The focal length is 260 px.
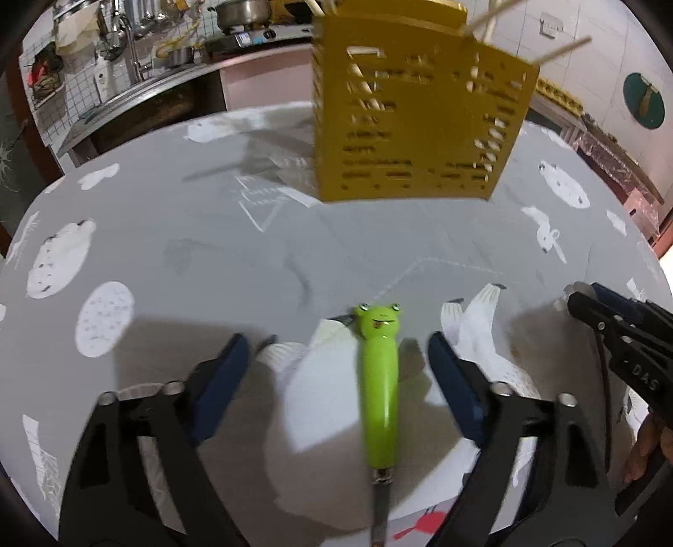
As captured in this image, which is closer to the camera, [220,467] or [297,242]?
[220,467]

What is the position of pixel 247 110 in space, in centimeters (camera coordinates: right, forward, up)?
(-10.8, 26.1, 19.1)

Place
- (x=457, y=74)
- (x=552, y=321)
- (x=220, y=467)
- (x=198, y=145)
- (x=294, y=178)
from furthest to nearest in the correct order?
1. (x=198, y=145)
2. (x=294, y=178)
3. (x=552, y=321)
4. (x=457, y=74)
5. (x=220, y=467)

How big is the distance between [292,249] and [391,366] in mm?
89

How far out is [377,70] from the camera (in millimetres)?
107

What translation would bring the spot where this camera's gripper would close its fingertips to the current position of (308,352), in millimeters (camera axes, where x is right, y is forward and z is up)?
(-13, -8, -6)

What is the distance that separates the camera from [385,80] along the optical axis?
113mm

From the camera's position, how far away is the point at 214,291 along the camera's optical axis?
0.451 feet

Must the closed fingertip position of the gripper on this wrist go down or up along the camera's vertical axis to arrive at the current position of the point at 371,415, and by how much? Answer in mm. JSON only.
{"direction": "down", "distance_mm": 30}

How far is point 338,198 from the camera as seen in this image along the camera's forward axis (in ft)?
0.596

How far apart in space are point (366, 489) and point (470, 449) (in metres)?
0.054

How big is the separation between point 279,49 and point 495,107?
38.92 inches

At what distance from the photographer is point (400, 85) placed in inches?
4.57

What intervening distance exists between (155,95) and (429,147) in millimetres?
936

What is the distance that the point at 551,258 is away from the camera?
0.161 m

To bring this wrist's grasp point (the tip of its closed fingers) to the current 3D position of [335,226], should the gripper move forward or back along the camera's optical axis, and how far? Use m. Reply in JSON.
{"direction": "forward", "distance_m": 0.038}

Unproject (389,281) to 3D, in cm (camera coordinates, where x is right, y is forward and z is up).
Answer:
(3.0, 14.6, -0.7)

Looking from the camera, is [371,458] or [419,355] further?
[419,355]

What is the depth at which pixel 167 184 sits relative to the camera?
7.53 inches

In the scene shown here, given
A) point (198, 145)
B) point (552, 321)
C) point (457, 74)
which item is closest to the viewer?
point (457, 74)

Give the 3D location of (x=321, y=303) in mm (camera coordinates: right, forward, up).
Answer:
(-8, 137, -18)

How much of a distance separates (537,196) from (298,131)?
262mm

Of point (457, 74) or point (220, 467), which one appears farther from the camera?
point (457, 74)

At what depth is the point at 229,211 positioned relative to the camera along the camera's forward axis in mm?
173

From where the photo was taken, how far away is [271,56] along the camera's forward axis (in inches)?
29.53

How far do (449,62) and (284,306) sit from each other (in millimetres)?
169

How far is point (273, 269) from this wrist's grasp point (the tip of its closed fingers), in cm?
5.3
